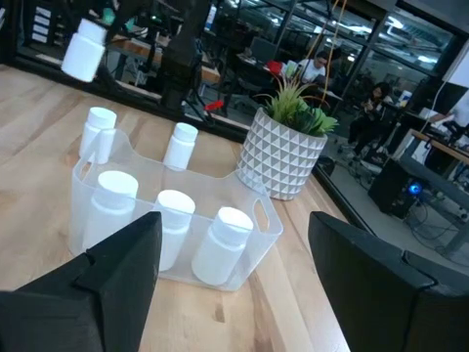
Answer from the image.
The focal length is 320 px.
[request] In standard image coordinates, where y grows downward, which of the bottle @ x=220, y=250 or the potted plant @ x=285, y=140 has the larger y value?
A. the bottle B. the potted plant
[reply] A
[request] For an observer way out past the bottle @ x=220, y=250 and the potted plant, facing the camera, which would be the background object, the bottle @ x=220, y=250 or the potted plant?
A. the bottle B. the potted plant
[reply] A
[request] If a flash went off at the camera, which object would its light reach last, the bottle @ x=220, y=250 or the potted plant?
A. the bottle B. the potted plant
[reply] B
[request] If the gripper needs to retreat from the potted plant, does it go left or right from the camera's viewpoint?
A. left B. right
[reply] A
